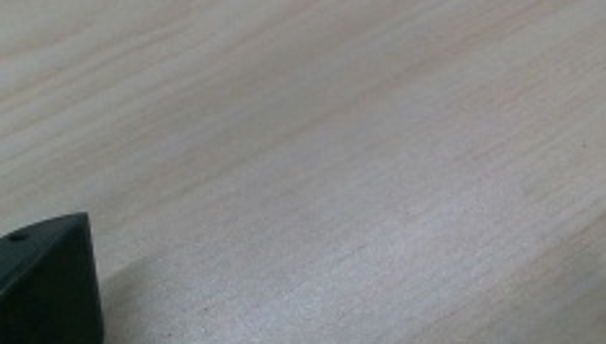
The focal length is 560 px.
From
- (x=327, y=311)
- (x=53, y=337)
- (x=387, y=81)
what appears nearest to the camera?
(x=53, y=337)

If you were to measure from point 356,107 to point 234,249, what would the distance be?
0.134ft

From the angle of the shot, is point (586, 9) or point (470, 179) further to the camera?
point (586, 9)

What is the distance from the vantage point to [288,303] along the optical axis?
0.10 meters

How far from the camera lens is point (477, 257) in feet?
0.35

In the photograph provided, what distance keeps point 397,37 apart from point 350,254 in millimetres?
55

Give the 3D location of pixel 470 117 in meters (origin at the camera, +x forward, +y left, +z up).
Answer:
(0.121, -0.036, 0.012)

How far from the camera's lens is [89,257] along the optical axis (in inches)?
3.27

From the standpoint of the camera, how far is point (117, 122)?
122mm

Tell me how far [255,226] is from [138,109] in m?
0.04

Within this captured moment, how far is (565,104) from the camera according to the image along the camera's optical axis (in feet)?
0.40

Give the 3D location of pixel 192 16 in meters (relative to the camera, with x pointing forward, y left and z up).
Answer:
(0.136, 0.026, 0.037)

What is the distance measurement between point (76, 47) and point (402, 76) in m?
0.07

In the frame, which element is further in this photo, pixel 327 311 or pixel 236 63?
pixel 236 63

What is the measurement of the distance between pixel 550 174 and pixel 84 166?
0.314 ft

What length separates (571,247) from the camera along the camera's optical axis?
4.18 inches

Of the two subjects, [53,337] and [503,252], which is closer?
[53,337]

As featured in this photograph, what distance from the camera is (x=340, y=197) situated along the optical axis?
112 mm

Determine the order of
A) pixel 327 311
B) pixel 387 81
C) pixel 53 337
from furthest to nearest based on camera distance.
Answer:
pixel 387 81
pixel 327 311
pixel 53 337

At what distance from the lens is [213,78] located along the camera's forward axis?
127 mm

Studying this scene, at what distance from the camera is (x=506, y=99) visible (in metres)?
0.12

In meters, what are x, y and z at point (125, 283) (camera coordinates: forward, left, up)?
(0.105, 0.033, -0.021)

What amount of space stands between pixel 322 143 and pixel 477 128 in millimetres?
33
